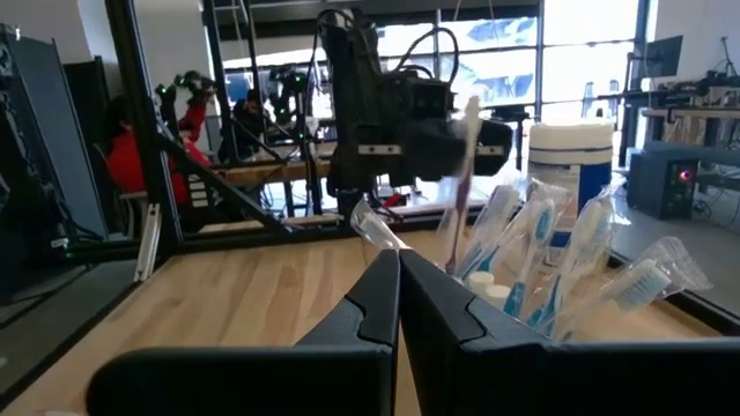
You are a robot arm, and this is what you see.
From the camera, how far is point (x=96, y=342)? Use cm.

46

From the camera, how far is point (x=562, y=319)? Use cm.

24

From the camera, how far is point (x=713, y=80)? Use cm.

293

